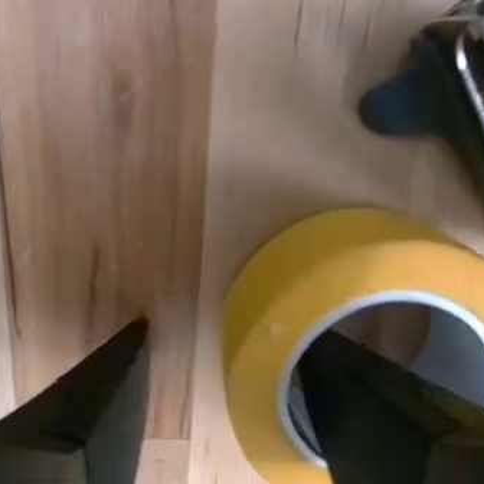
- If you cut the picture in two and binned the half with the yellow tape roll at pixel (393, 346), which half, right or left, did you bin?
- Right.
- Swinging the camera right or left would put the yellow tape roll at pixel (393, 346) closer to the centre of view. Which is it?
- Right.
